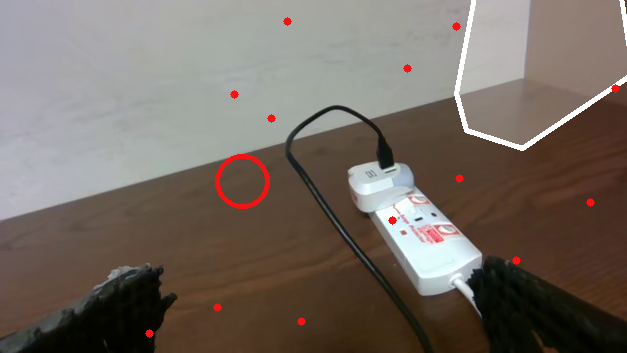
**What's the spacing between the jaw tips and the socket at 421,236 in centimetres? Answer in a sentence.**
I estimate 23.4 cm.

